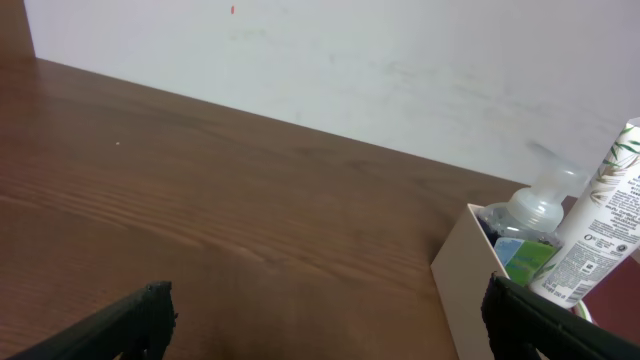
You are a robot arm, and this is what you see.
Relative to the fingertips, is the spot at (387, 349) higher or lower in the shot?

lower

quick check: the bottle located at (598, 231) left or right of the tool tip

right

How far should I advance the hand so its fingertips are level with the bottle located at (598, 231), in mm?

167 mm

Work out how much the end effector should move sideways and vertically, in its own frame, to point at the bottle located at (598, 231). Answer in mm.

246 mm to the right; 94 mm down

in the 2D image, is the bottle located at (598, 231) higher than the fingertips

yes

